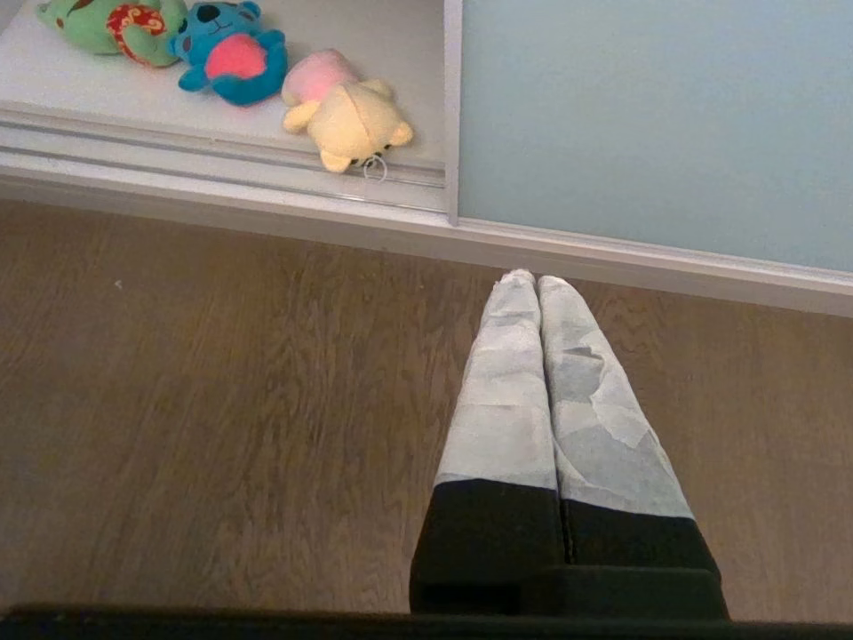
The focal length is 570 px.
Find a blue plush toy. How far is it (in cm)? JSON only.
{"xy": [235, 54], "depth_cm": 76.9}
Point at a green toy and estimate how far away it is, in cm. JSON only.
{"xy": [92, 29], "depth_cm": 78.8}
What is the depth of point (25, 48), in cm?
84.4
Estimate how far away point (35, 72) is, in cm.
82.8
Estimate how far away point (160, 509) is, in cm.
66.4
